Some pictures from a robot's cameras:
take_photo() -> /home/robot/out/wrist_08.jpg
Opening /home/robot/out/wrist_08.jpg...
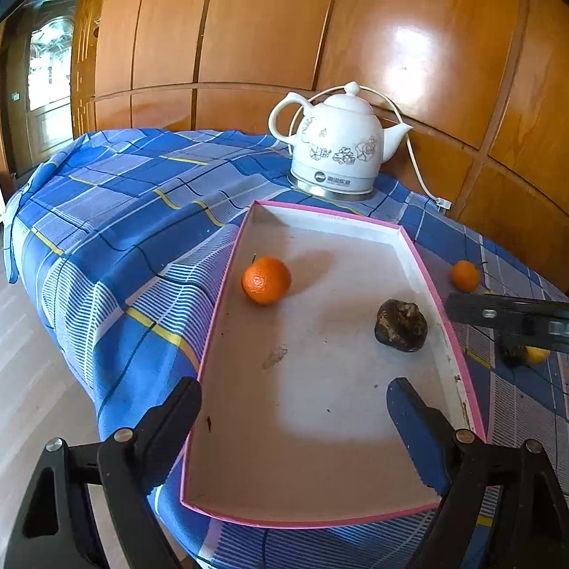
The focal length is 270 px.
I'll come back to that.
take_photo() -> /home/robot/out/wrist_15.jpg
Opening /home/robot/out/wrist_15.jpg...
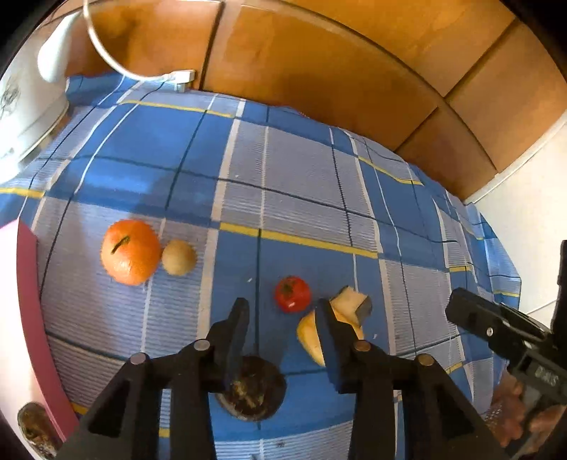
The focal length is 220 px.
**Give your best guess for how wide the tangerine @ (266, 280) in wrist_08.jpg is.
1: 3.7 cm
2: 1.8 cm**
1

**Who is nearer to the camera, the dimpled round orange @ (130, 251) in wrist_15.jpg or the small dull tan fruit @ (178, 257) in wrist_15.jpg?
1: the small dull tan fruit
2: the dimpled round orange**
2

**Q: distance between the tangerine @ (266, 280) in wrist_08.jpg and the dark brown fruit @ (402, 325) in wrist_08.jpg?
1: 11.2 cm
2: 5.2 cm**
1

